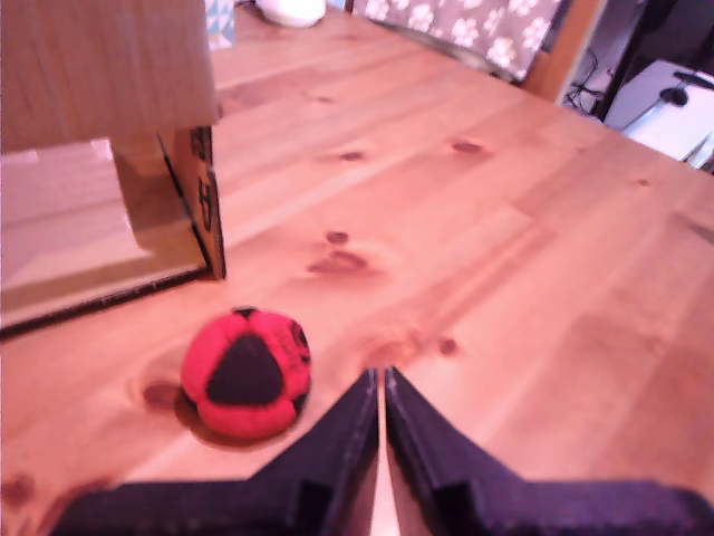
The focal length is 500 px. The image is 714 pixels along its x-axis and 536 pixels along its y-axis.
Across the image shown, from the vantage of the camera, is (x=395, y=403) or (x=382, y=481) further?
(x=382, y=481)

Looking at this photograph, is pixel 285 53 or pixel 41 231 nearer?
pixel 41 231

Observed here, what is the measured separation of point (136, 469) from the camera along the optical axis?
0.707ft

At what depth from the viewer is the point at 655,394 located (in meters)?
0.274

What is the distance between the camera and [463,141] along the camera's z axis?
0.454 metres

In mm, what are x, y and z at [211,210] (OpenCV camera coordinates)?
(-78, -32, 263)

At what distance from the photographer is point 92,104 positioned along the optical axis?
0.622 feet

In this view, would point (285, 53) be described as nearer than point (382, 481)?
No

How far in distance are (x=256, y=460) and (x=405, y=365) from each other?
0.090 m

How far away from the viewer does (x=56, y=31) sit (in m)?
0.168

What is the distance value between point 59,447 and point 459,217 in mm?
279

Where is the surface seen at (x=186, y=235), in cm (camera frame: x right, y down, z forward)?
(-10.1, -2.2, 29.5)

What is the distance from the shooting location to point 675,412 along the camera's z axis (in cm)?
26.7

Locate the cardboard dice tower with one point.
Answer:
(99, 145)

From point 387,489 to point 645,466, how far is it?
127 mm

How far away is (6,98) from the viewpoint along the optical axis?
0.566 ft

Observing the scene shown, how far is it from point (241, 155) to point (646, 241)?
31.3 cm

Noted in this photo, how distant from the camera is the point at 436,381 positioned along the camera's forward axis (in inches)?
10.41
